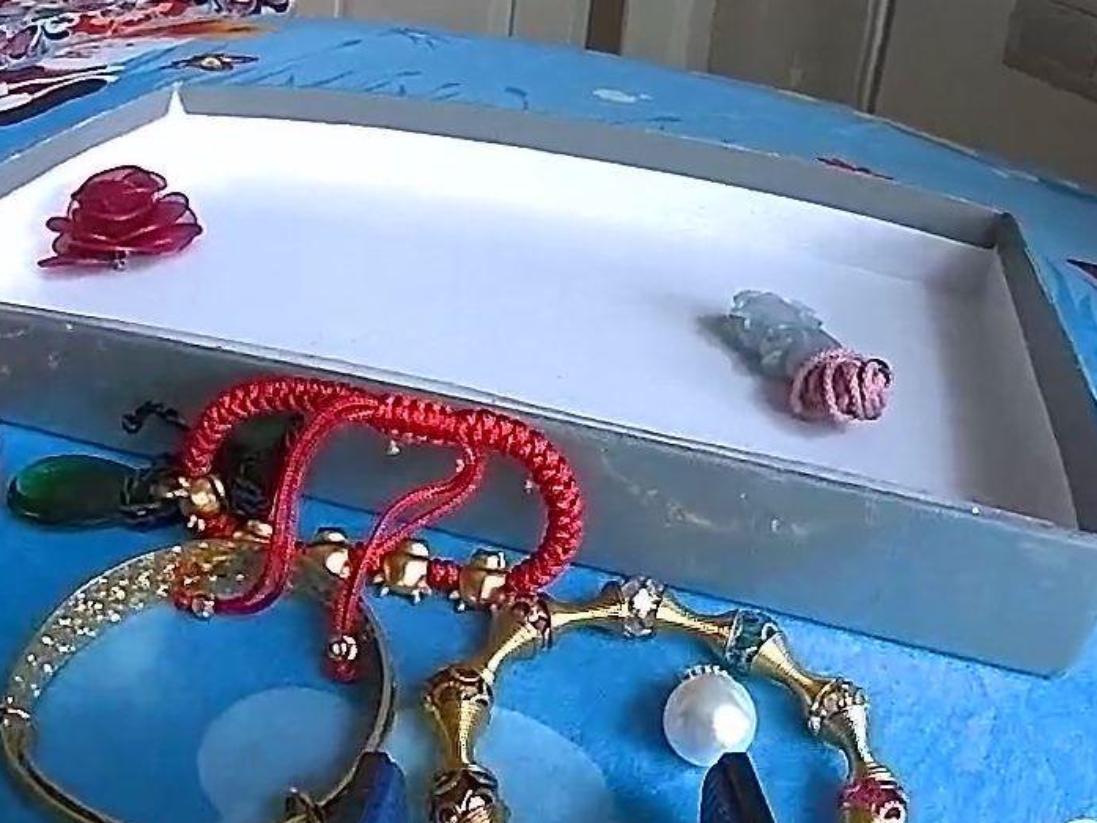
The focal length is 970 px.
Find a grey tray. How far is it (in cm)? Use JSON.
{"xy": [704, 518], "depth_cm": 15.8}
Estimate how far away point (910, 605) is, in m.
0.159
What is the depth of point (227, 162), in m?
0.304
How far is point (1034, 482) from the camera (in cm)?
19.4
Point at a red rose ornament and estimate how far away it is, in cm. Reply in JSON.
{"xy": [121, 219], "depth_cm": 23.9}
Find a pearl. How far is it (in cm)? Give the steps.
Position in the image: (712, 715)
Edge pixels: (674, 752), (743, 683)
Apparent size = √((743 - 674)² + (752 - 683)²) = 98 px
Physical size ≈ 1.4 cm
Depth = focal length · physical size / apparent size = 970 · 1.4 / 98 = 13.9 cm
